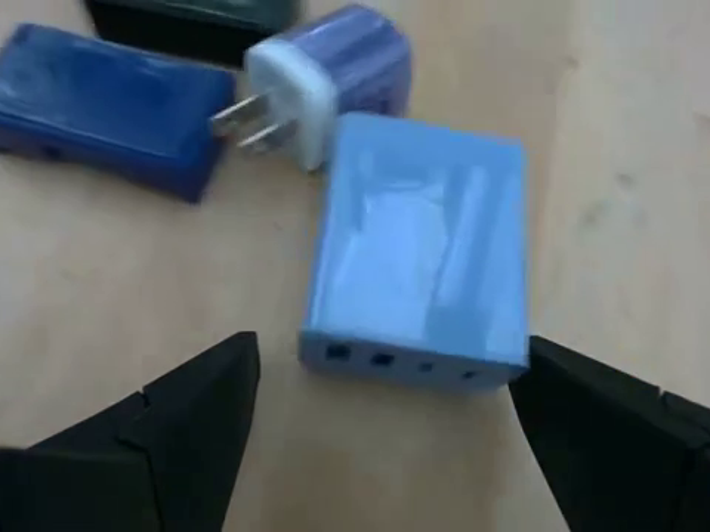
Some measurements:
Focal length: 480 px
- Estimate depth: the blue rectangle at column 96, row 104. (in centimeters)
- Close to 11.8 cm.
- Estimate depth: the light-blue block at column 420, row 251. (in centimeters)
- Close to 9.4 cm.
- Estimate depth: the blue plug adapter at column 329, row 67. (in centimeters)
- Close to 11.1 cm.
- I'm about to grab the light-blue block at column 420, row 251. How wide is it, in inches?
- Around 1.6 in across.
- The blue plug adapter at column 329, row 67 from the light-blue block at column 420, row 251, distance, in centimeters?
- They're about 5.0 cm apart.
